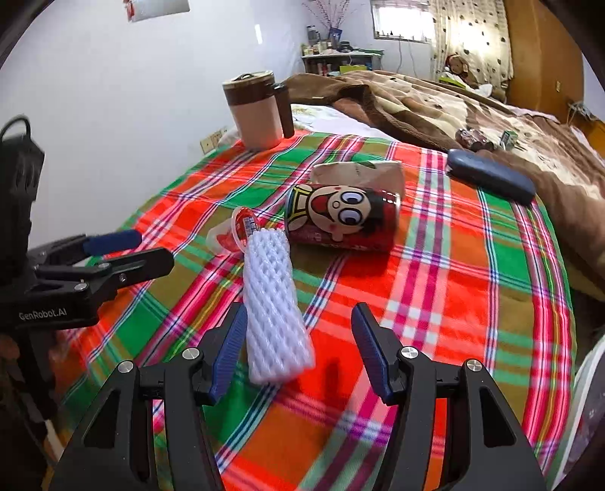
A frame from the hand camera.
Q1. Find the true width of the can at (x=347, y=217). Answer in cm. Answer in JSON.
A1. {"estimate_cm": 4.7}

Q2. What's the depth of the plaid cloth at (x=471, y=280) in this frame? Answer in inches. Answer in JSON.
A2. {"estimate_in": 5.8}

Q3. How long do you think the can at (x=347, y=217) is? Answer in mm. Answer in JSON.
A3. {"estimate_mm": 84}

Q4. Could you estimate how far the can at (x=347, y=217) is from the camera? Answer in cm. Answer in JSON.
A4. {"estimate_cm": 16.0}

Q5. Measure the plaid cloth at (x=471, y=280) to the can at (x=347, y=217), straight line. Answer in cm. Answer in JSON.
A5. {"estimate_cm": 11.6}

